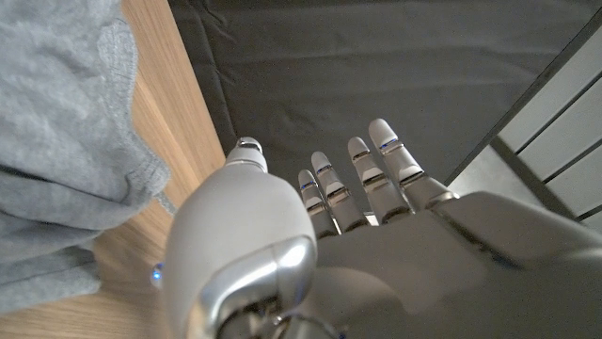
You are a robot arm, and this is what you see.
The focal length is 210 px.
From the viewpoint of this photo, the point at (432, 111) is 545 mm away.
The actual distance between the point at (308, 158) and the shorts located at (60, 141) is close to 531 mm.
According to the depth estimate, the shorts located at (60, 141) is 163 mm from the camera.
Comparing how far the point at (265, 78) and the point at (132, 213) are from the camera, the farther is the point at (265, 78).
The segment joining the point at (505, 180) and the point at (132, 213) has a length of 1811 mm.
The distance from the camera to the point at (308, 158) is 650 mm.
